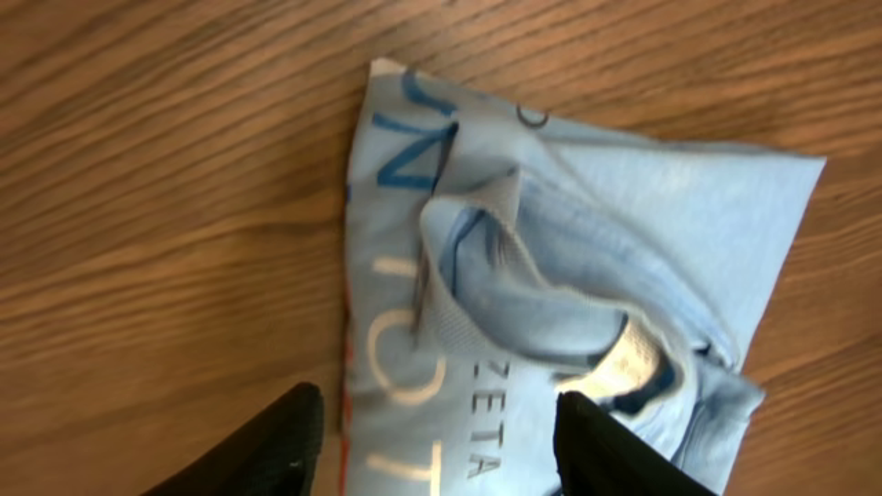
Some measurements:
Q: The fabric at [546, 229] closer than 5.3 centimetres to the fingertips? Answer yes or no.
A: no
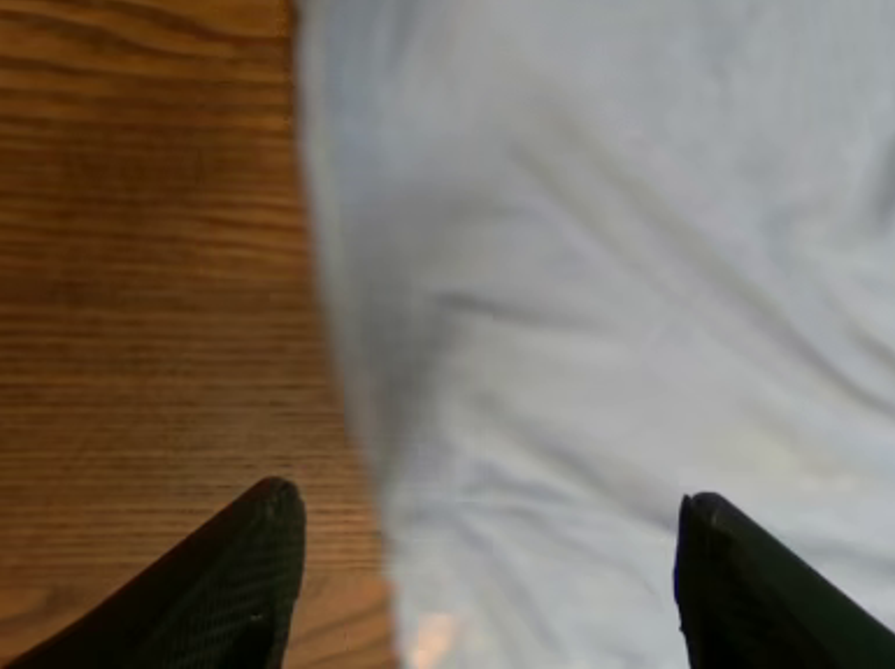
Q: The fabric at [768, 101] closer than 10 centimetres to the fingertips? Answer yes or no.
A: no
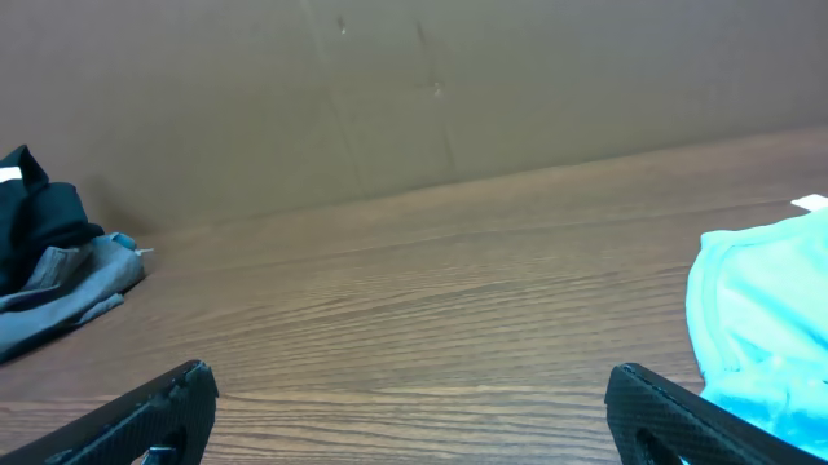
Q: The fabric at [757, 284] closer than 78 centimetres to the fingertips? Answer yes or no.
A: yes
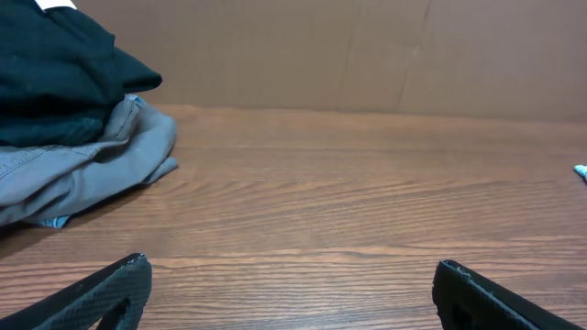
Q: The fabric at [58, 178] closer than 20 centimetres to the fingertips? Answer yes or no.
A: no
